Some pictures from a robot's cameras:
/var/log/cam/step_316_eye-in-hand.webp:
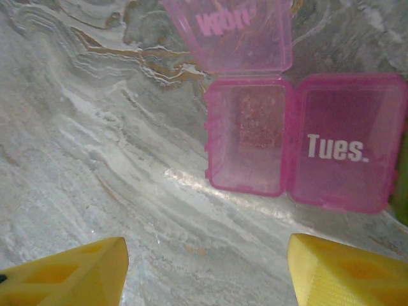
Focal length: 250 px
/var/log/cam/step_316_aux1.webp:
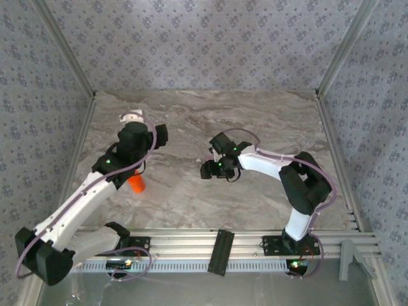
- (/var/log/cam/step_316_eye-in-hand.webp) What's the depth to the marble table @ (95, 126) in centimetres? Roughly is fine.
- 14 centimetres.
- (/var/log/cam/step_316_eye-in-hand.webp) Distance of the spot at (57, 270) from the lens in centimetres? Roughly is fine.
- 7 centimetres.
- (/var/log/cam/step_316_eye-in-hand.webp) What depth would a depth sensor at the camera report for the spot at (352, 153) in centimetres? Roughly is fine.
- 7 centimetres.
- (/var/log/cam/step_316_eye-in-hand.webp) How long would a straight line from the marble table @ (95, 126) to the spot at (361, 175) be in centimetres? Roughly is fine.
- 13 centimetres.
